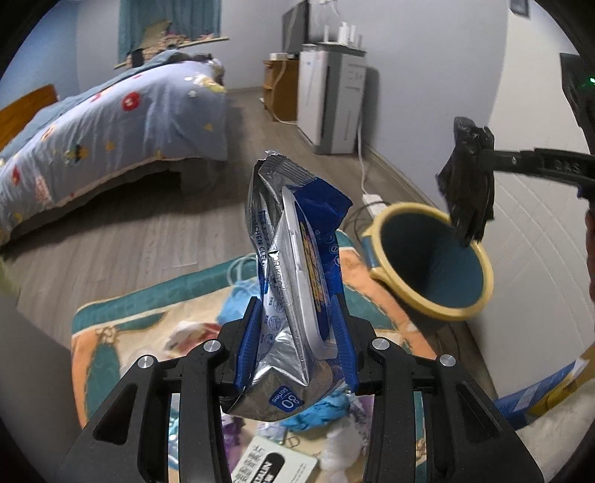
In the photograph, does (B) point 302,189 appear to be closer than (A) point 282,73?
Yes

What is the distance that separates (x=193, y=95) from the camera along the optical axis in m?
0.573

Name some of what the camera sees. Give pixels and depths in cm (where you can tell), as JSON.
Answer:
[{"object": "light blue face mask", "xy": [238, 301], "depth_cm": 27.3}, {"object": "rug", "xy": [149, 308], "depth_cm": 26.6}, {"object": "white crumpled tissue", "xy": [340, 446]}, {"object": "black label", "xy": [275, 464]}, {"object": "blue glove", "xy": [320, 409], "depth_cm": 17.7}, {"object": "bin", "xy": [480, 260], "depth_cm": 34.5}]

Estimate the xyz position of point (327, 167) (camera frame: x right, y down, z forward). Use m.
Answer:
(0.141, -0.376, 1.056)

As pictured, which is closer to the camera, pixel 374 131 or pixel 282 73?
pixel 374 131

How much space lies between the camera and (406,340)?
10.12 inches

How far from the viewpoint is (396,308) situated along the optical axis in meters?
0.293

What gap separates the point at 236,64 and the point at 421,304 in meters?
3.364

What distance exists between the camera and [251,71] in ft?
7.923

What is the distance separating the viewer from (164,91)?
1.783ft

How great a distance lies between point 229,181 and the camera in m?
0.928

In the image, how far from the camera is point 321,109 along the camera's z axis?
98.2 cm

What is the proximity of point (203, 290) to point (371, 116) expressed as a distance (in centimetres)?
115.5

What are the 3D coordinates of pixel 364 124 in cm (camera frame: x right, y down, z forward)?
(36.5, -66.3, 109.7)

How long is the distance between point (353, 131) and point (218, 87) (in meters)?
0.751

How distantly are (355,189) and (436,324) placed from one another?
73.6cm

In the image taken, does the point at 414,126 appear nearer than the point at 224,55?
Yes

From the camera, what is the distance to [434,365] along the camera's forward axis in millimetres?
61
